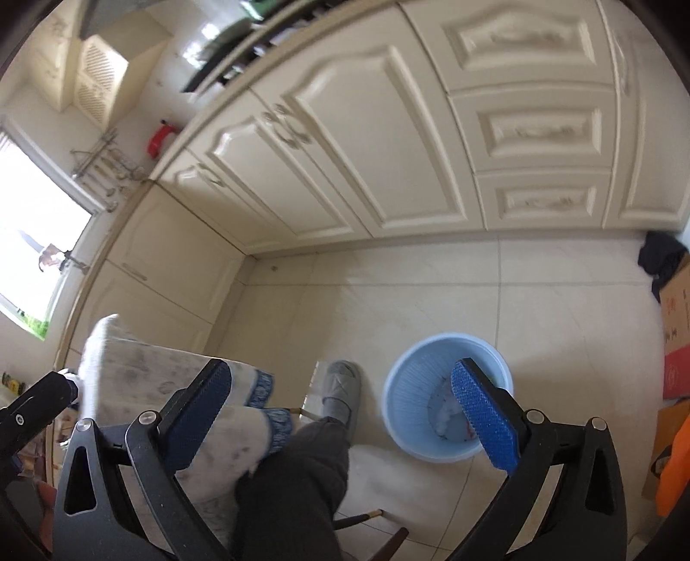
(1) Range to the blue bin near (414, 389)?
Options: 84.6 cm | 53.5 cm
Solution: 53.5 cm
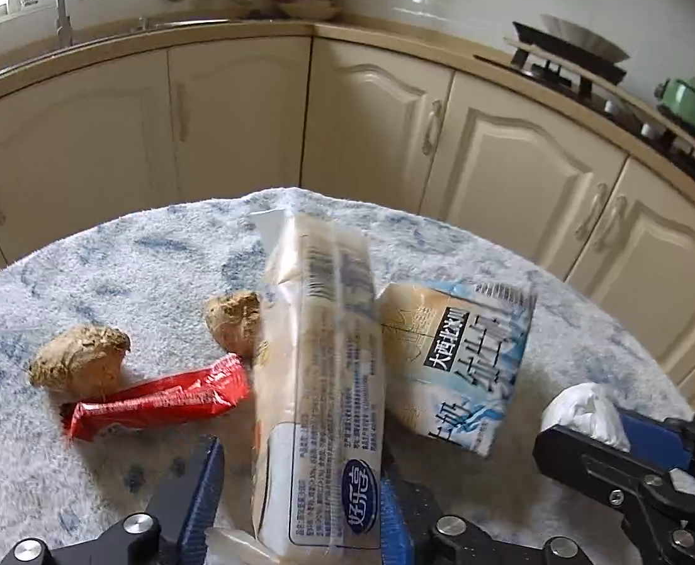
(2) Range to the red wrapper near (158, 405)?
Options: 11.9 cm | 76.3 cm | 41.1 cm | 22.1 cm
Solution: 11.9 cm
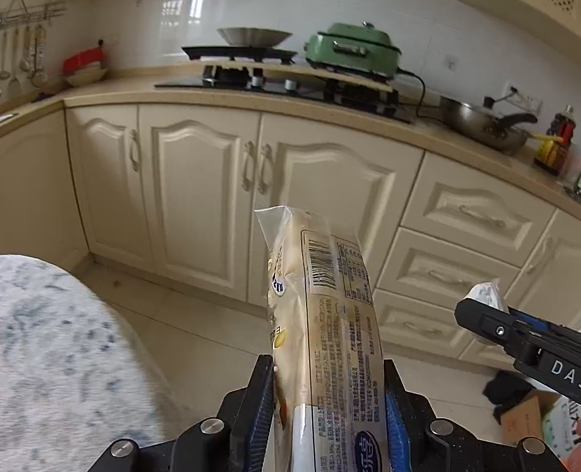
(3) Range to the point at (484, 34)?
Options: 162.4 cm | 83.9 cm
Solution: 83.9 cm
